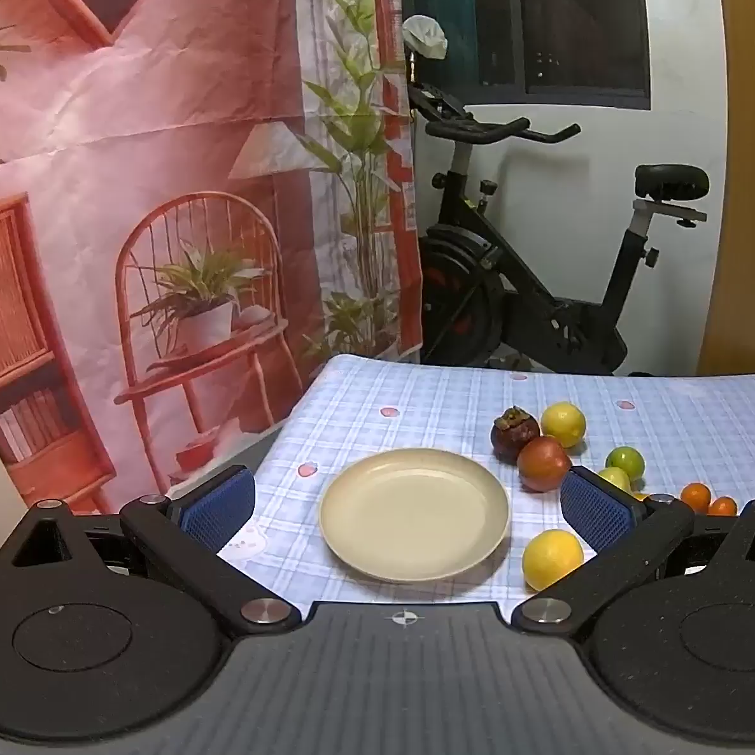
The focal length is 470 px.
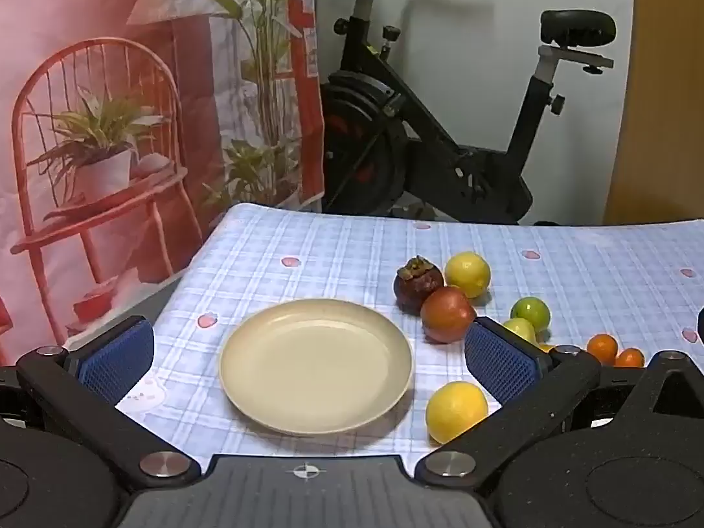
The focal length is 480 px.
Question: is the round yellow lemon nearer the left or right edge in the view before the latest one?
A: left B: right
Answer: B

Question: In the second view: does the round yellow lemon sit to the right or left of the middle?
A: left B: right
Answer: B

